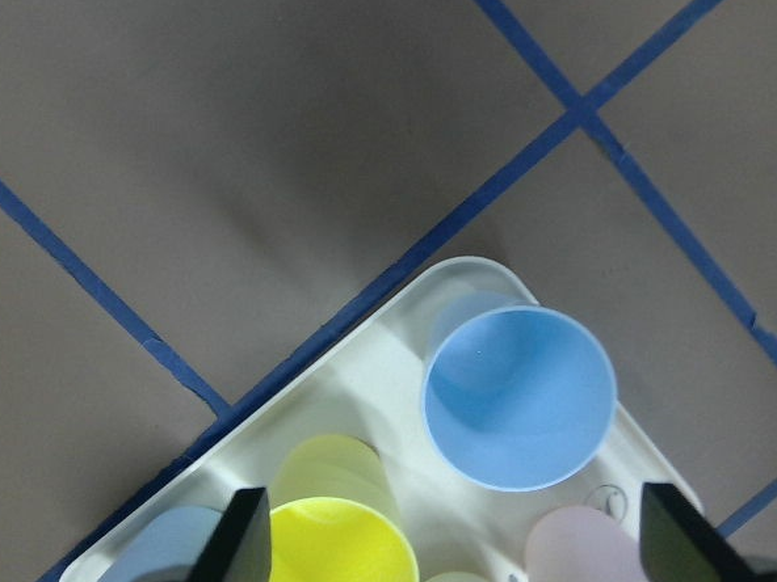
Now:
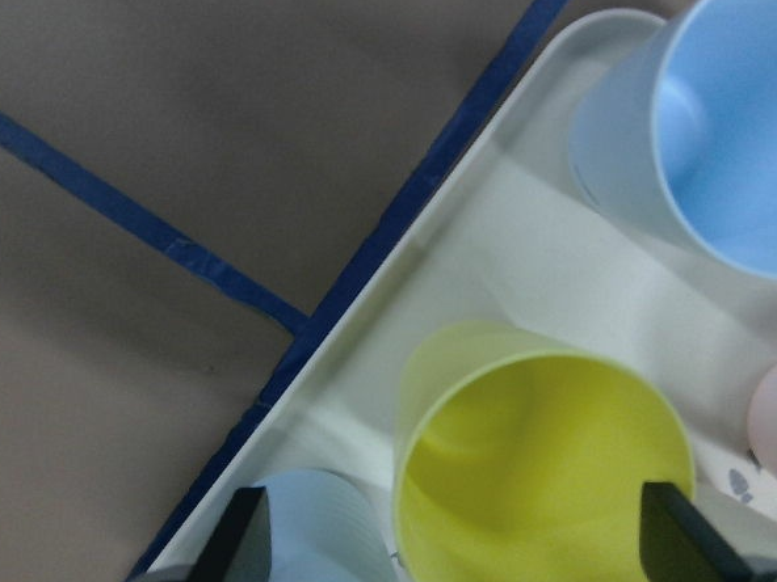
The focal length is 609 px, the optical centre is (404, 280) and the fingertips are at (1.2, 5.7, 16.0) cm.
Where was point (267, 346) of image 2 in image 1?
[197, 420]
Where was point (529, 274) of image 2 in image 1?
[389, 412]
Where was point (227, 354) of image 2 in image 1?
[169, 419]
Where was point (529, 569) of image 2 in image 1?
out of view
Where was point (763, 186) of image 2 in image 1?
[532, 409]
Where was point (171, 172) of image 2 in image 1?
[158, 293]
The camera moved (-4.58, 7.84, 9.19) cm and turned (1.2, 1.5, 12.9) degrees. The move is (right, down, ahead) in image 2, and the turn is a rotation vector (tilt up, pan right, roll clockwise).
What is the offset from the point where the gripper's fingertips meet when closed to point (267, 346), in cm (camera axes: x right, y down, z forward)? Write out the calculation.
In image 1: (197, 420)
Lens distortion: small
Corrected for the turn = (197, 420) rotated by (-1.2, -1.5, -12.9) degrees = (217, 480)
Shift in y = 480 − 346 = 134 px
Pixels from centre = 480 − 280 = 200 px
Depth = (focal length × move down − pixels from centre × move ahead) ÷ shift = (609 × 7.84 − 200 × 9.19) ÷ 134 = (4774.56 − 1838) ÷ 134 = 2936.56 ÷ 134 = 21.9 cm
Right of the camera = (x − centre x) × depth ÷ focal length = (267 − 404) × 21.9 ÷ 609 = -4.9 cm
Down from the camera = (y − centre y) × depth ÷ focal length = (346 − 280) × 21.9 ÷ 609 = 2.4 cm
From the fingertips = (right, down, depth) − fingertips = (-4.9, 2.4, 21.9) − (1.2, 5.7, 16.0) = (-6.1, -3.3, 5.9) cm
Would the fingertips close on that exact spot? no
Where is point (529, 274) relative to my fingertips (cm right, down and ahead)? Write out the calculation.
In image 1: (389, 412)
Lens distortion: small
Corrected for the turn = (389, 412) rotated by (-1.2, -1.5, -12.9) degrees = (405, 427)
Shift in y = 427 − 274 = 153 px
Pixels from centre = 427 − 280 = 147 px
Depth = (focal length × move down − pixels from centre × move ahead) ÷ shift = (609 × 7.84 − 147 × 9.19) ÷ 153 = (4774.56 − 1350.93) ÷ 153 = 3423.63 ÷ 153 = 22.4 cm
Right of the camera = (x − centre x) × depth ÷ focal length = (529 − 404) × 22.4 ÷ 609 = 4.6 cm
Down from the camera = (y − centre y) × depth ÷ focal length = (274 − 280) × 22.4 ÷ 609 = -0.2 cm
From the fingertips = (right, down, depth) − fingertips = (4.6, -0.2, 22.4) − (1.2, 5.7, 16.0) = (3.4, -5.9, 6.4) cm
Would the fingertips close on that exact spot? no
